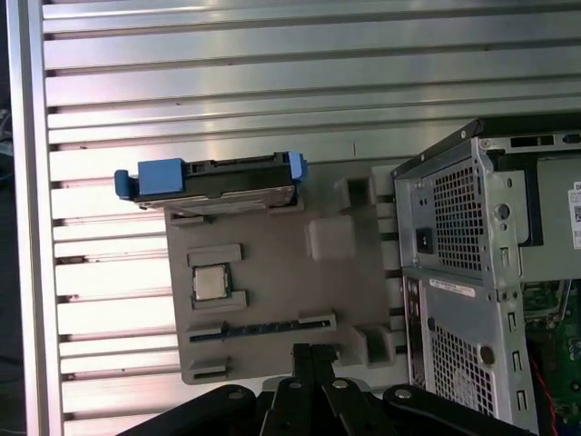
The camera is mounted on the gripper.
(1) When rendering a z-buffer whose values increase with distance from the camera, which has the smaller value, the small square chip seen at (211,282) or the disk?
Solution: The disk
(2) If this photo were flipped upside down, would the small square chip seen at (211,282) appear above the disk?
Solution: Yes
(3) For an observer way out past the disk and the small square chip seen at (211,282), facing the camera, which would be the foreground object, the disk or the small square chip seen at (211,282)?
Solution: The small square chip
